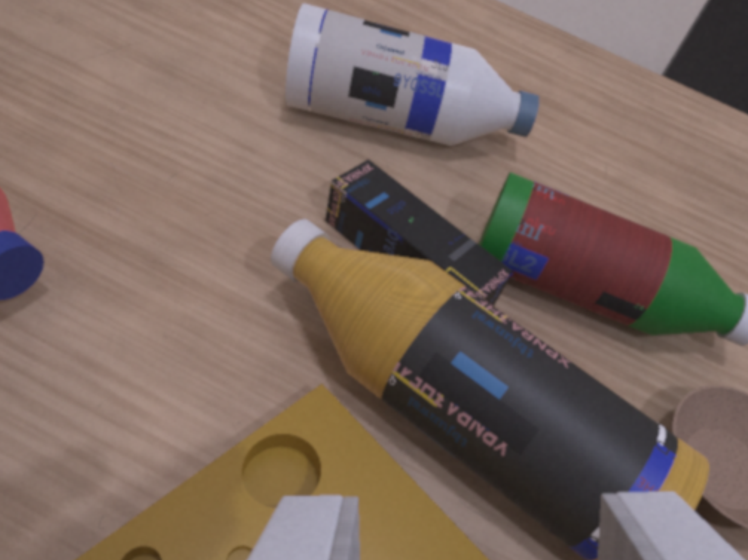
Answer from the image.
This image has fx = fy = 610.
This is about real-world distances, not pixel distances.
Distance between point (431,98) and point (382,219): 0.110 m
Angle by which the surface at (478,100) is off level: 60°
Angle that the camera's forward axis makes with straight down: 40°
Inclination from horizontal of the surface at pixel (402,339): 42°
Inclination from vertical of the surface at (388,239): 0°
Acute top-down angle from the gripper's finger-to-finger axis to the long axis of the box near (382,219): 41°
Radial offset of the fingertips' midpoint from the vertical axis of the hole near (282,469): 0.080 m
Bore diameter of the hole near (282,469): 0.034 m
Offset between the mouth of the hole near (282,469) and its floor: 0.015 m
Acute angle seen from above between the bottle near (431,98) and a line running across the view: 7°
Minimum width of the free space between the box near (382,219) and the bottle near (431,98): 0.056 m
